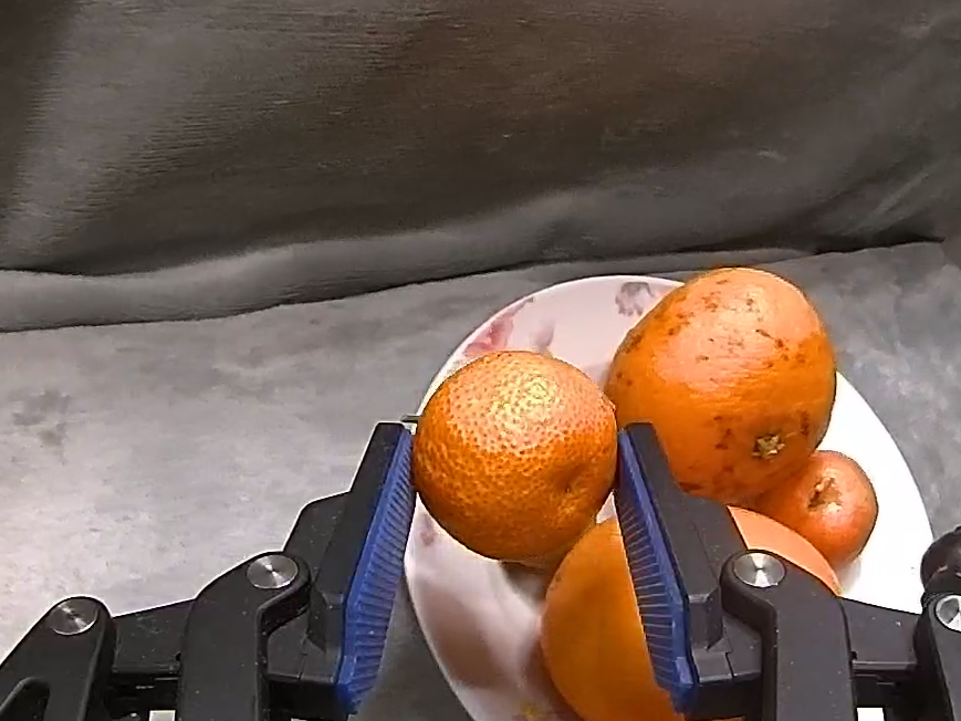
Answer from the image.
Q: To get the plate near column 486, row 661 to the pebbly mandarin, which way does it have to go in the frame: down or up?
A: up
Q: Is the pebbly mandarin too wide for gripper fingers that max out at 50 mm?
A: no
